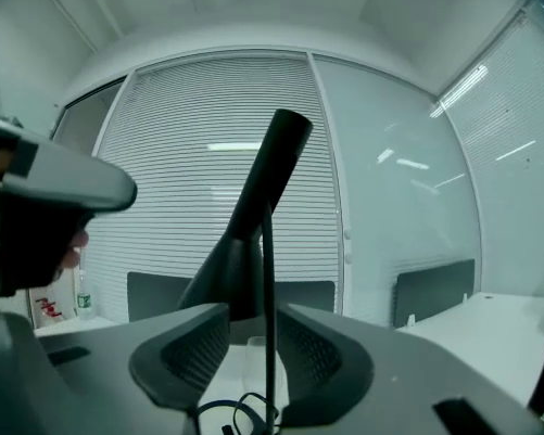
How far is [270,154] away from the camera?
0.148 metres

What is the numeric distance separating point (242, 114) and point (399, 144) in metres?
0.825

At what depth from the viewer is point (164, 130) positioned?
65.4cm

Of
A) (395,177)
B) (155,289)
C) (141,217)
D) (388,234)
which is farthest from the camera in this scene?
(395,177)

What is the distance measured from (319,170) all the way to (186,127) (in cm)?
64.3

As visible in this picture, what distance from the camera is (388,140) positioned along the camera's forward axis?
745 millimetres

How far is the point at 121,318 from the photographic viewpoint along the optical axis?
0.458 metres

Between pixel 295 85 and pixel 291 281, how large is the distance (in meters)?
0.975

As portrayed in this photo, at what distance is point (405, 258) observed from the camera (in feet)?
2.060

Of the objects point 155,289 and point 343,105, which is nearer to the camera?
point 155,289

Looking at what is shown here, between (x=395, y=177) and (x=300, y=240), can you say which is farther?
(x=395, y=177)

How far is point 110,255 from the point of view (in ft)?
1.694

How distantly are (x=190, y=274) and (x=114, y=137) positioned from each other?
2.908ft

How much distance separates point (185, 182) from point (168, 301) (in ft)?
1.528

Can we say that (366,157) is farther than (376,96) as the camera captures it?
No

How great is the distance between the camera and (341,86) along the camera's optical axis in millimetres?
803

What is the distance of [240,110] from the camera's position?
70.6 centimetres

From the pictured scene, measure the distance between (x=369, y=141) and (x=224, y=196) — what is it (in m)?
0.743

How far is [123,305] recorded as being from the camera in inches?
18.64

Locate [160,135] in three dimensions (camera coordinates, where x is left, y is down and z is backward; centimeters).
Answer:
(53.0, -41.2, -64.8)

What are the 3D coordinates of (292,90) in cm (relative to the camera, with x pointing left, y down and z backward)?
(-12.2, -67.3, -76.0)

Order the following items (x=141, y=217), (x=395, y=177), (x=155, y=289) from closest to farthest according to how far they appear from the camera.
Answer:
(x=155, y=289)
(x=141, y=217)
(x=395, y=177)

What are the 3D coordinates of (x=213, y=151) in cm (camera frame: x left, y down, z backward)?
(24.5, -28.7, -65.1)
